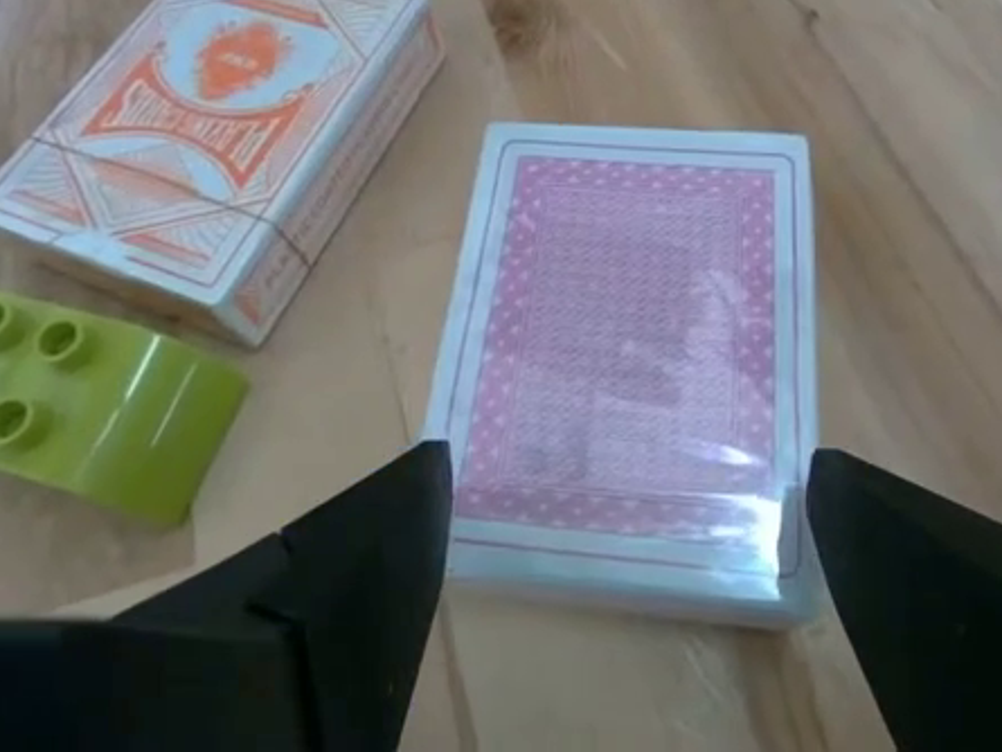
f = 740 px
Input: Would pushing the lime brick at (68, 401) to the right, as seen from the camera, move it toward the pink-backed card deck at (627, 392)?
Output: yes
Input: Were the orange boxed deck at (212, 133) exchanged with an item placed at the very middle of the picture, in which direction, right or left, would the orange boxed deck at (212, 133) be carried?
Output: right
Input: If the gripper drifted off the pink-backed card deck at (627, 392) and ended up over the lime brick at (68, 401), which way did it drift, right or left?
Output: left
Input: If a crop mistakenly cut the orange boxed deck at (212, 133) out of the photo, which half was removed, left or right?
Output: left
